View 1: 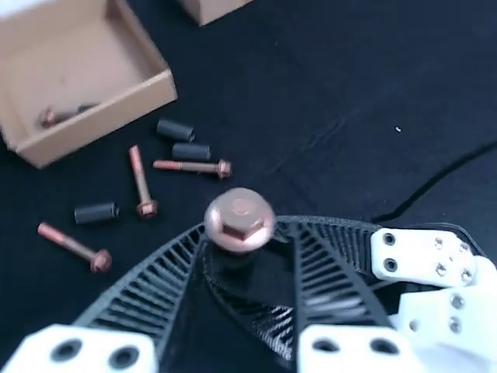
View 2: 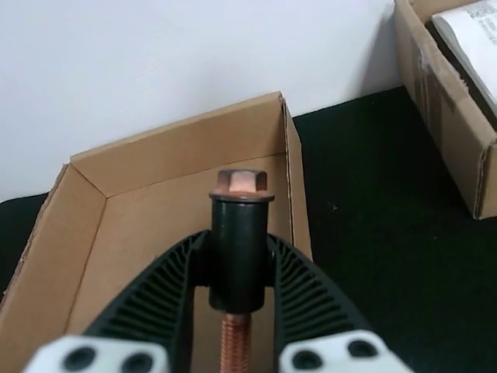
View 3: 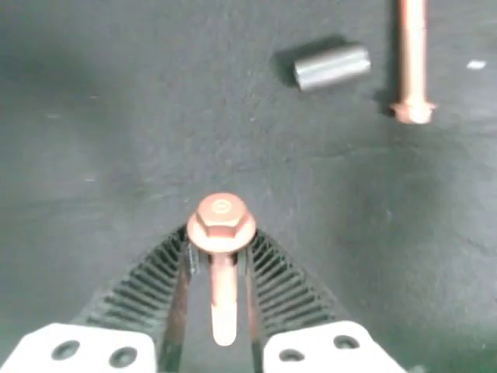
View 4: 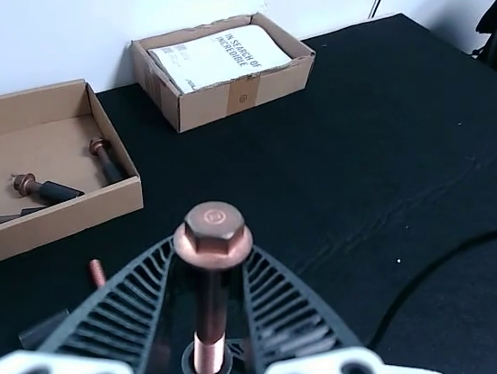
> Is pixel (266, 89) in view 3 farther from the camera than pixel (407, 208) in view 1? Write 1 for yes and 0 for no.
0
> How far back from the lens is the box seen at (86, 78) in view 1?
About 38.9 cm
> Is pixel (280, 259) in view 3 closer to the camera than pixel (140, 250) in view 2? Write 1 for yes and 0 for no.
1
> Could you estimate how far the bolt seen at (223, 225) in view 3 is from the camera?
About 10.8 cm
